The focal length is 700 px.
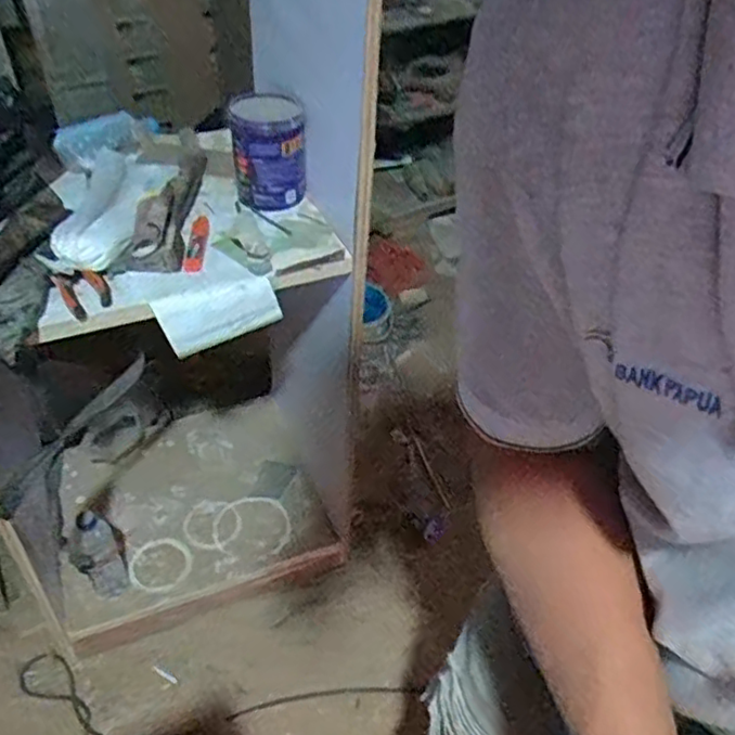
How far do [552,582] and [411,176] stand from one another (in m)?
2.343

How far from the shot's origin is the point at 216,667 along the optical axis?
4.494 feet

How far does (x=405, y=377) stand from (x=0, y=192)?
1.225 metres

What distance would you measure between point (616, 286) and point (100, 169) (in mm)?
903

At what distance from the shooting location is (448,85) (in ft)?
7.480

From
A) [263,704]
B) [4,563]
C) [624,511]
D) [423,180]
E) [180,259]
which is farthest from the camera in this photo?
[423,180]

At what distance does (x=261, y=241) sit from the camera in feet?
3.334

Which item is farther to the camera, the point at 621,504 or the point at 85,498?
the point at 85,498

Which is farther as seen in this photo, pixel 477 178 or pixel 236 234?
pixel 236 234

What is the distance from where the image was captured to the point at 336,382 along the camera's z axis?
1.803 m

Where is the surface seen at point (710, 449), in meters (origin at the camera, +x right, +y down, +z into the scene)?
(0.133, 0.032, 0.273)

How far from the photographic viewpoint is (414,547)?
1565 millimetres

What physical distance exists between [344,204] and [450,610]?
2.779ft

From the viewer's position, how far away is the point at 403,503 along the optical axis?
1.638m

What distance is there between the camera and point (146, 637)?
145.7cm

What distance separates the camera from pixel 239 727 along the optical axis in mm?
1312

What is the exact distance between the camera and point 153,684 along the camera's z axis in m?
1.370

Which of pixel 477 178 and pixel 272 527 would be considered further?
pixel 272 527

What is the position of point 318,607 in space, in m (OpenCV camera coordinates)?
(-0.102, 0.498, 1.462)

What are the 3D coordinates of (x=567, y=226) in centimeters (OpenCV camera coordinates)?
(8.2, -5.8, 29.0)

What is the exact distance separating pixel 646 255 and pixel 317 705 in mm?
1294

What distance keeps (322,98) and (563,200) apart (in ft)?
3.074

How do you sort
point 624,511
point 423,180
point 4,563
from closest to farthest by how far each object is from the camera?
1. point 624,511
2. point 4,563
3. point 423,180
